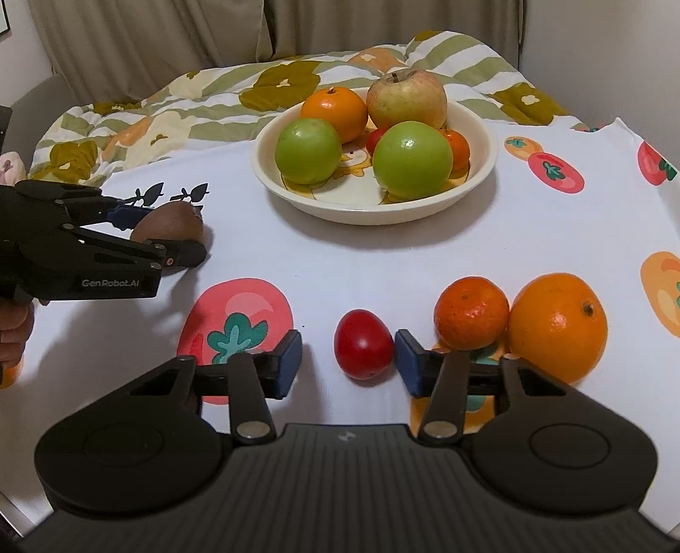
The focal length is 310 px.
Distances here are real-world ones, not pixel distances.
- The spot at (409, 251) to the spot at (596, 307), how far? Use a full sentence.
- The real-world distance between the spot at (409, 251) and the spot at (596, 307) is approximately 121 millimeters.
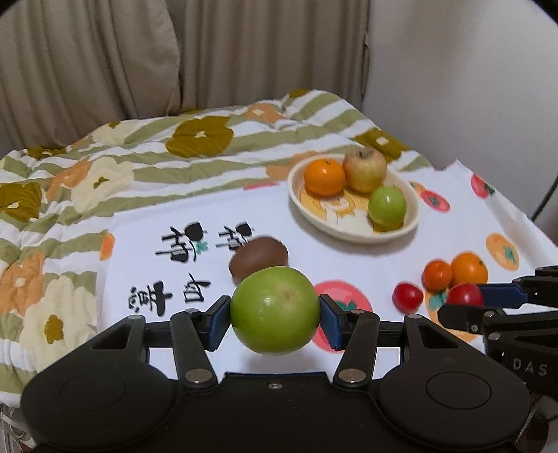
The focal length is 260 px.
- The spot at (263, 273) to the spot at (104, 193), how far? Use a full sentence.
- The real-world distance between the spot at (263, 273) and the spot at (104, 193) is approximately 781 millimeters.
